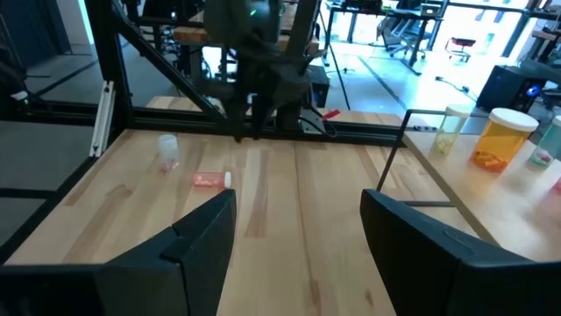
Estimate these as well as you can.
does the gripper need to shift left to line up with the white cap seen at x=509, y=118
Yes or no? no
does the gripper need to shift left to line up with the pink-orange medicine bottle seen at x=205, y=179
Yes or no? yes
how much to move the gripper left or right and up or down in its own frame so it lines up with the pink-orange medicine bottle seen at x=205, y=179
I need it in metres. 0.140 m left / 0.161 m down
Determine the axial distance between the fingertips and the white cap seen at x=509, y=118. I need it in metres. approximately 0.212 m
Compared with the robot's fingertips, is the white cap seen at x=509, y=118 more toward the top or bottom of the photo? top
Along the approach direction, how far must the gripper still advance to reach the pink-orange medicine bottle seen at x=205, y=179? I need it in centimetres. approximately 35.9 cm
